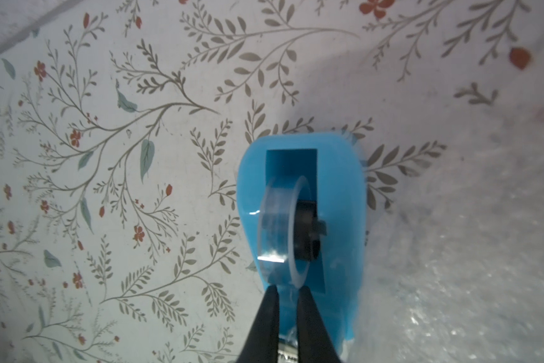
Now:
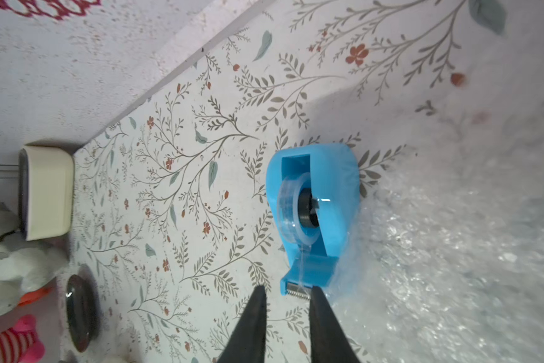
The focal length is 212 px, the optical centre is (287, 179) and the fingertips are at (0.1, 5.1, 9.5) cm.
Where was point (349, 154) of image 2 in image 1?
[356, 149]
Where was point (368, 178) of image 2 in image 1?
[379, 182]
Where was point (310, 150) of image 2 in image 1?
[314, 142]
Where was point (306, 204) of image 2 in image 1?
[308, 228]
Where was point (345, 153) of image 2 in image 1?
[352, 146]
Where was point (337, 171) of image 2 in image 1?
[353, 177]
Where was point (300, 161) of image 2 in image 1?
[291, 156]
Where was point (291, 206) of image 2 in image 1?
[284, 231]
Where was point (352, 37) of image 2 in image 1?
out of view
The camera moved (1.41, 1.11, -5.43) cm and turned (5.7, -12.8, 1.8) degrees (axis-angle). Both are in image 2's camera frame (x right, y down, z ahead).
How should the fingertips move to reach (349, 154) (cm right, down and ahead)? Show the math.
Same point in image 1: (356, 149)
Lens distortion: small
Without the rotation = (356, 149) rotated by (-5.7, 12.8, -1.8) degrees = (412, 165)
Disparity in x = 412 − 349 = 63 px
Pixels from centre = 412 − 287 = 125 px
Depth = (focal length × move right − pixels from centre × move ahead) ÷ disparity = (212 × 1.41 − 125 × (-5.43)) ÷ 63 = (298.92 − (-678.75)) ÷ 63 = 977.67 ÷ 63 = 15.5 cm
Right of the camera = (x − centre x) × depth ÷ focal length = (349 − 287) × 15.5 ÷ 212 = 4.5 cm
Down from the camera = (y − centre y) × depth ÷ focal length = (154 − 179) × 15.5 ÷ 212 = -1.8 cm
Offset = (right, down, depth) − fingertips = (4.5, -1.8, 15.5) − (0.1, 5.1, 9.5) = (4.4, -6.9, 6.0) cm
Between the fingers? no
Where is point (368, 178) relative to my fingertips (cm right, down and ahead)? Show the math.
Same point in image 1: (379, 182)
Lens distortion: small
Without the rotation = (379, 182) rotated by (-5.7, 12.8, -1.8) degrees = (444, 201)
Disparity in x = 444 − 368 = 76 px
Pixels from centre = 444 − 287 = 157 px
Depth = (focal length × move right − pixels from centre × move ahead) ÷ disparity = (212 × 1.41 − 157 × (-5.43)) ÷ 76 = (298.92 − (-852.51)) ÷ 76 = 1151.43 ÷ 76 = 15.2 cm
Right of the camera = (x − centre x) × depth ÷ focal length = (368 − 287) × 15.2 ÷ 212 = 5.8 cm
Down from the camera = (y − centre y) × depth ÷ focal length = (178 − 179) × 15.2 ÷ 212 = -0.1 cm
Offset = (right, down, depth) − fingertips = (5.8, -0.1, 15.2) − (0.1, 5.1, 9.5) = (5.7, -5.2, 5.7) cm
Between the fingers? no
